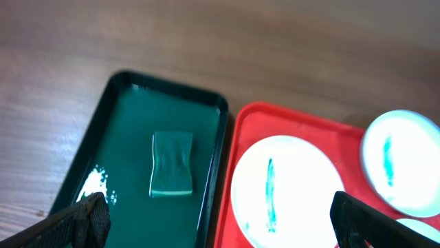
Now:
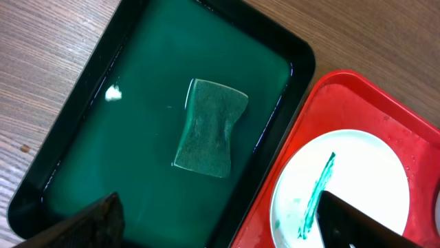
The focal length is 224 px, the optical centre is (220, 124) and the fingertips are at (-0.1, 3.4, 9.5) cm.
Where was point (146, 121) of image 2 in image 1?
[127, 170]
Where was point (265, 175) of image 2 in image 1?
[219, 183]
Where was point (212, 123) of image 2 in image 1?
[171, 156]
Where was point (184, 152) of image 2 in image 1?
[156, 180]
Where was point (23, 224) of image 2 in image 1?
out of view
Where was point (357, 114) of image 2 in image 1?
[277, 127]
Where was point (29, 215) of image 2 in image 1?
out of view
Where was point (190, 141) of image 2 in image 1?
[160, 172]
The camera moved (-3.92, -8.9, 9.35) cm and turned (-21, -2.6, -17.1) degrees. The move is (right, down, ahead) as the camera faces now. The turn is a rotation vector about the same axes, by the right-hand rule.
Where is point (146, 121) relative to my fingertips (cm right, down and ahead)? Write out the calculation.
In image 1: (127, 170)
Lens distortion: small
Corrected for the turn = (127, 170) rotated by (21, 2.6, 17.1) degrees = (140, 60)
Shift in y = 60 - 121 = -61 px
Pixels from centre = 60 - 124 = -64 px
Depth = (focal length * move down - pixels from centre * move ahead) / shift = (224 * (-8.9) - (-64) * 9.35) / (-61) = (-1993.6 - (-598.4)) / (-61) = -1395.2 / (-61) = 22.9 cm
Right of the camera = (x - centre x) * depth / focal length = (146 - 220) * 22.9 / 224 = -7.6 cm
Down from the camera = (y - centre y) * depth / focal length = (121 - 124) * 22.9 / 224 = -0.3 cm
From the fingertips = (right, down, depth) - fingertips = (-7.6, -0.3, 22.9) - (-0.1, 3.4, 9.5) = (-7.5, -3.7, 13.4) cm
Between the fingers? no
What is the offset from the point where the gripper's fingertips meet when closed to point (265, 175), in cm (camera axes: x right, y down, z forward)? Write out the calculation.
In image 1: (219, 183)
Lens distortion: small
Corrected for the turn = (219, 183) rotated by (21, 2.6, 17.1) degrees = (224, 99)
Shift in y = 99 - 175 = -76 px
Pixels from centre = 99 - 124 = -25 px
Depth = (focal length * move down - pixels from centre * move ahead) / shift = (224 * (-8.9) - (-25) * 9.35) / (-76) = (-1993.6 - (-233.75)) / (-76) = -1759.85 / (-76) = 23.2 cm
Right of the camera = (x - centre x) * depth / focal length = (265 - 220) * 23.2 / 224 = 4.7 cm
Down from the camera = (y - centre y) * depth / focal length = (175 - 124) * 23.2 / 224 = 5.3 cm
From the fingertips = (right, down, depth) - fingertips = (4.7, 5.3, 23.2) - (-0.1, 3.4, 9.5) = (4.8, 1.9, 13.7) cm
Between the fingers? no
